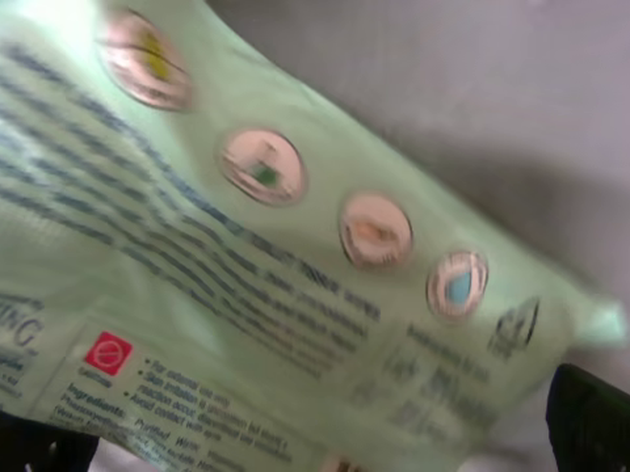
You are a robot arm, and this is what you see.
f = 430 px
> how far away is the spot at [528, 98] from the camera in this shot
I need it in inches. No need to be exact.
The depth is 3 inches.
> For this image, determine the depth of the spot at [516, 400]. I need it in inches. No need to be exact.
4 inches.
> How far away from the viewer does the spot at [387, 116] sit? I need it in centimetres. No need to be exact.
That's 9 centimetres.
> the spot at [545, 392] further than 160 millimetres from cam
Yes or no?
no
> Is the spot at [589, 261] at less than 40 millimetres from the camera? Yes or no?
no
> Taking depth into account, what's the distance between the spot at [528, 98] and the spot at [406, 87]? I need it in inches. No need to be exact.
Best guess: 1 inch.
